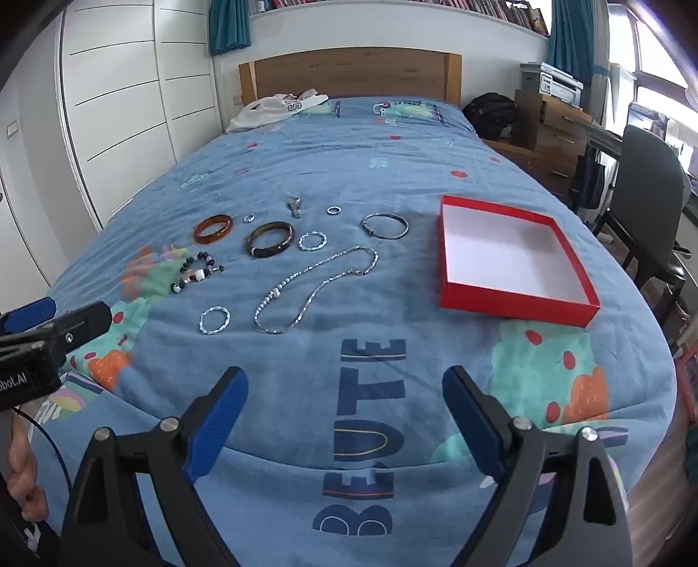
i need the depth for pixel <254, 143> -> approx. 0.895 m
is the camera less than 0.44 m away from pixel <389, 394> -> yes
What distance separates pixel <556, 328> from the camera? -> approx. 0.233 m
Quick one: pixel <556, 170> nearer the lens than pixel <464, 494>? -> no
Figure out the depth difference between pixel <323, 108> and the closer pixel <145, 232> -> approx. 0.803 m
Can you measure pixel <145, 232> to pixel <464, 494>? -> approx. 0.678 m
